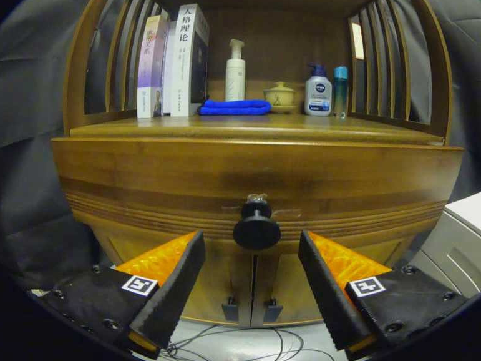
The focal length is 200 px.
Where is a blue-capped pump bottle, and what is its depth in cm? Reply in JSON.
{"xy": [317, 91], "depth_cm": 43.7}
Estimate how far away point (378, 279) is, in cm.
6.1
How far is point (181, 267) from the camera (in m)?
0.088
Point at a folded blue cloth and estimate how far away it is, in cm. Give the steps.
Location: (236, 107)
Opposite edges: (200, 107), (271, 107)
Size in pixels = 271 - 200 = 71 px
Real size ≈ 13.6 cm
Depth = focal length × real size / size in pixels = 200 × 13.6 / 71 = 38.3 cm
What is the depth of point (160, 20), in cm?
27.9
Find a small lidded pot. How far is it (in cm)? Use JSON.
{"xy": [279, 97], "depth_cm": 44.0}
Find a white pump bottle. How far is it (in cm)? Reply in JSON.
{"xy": [236, 73], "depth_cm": 41.5}
